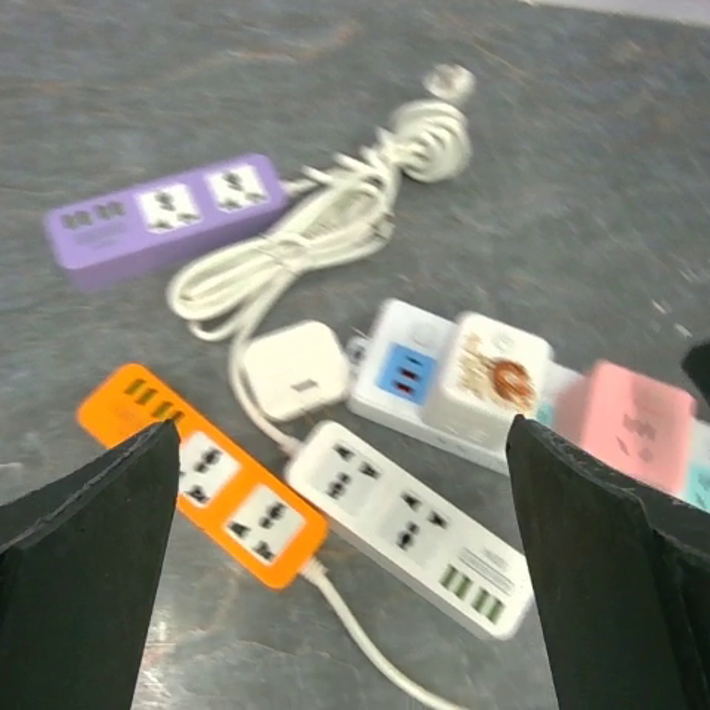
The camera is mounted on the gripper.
<question>Could a small leftward step, from the camera's view, help line the gripper up with the pink cube at (623,413)?
A: yes B: no</question>
<answer>B</answer>
<question>If the white power strip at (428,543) were reflected across the gripper in the camera view, which side of the gripper would it end up on, left or right?
A: right B: left</question>
<answer>B</answer>
<question>If the white power strip and the pink cube at (623,413) got mixed up and traded places, where would the white power strip sit relative to the pink cube at (623,413) afterward, right or left?
A: left B: right</question>
<answer>B</answer>
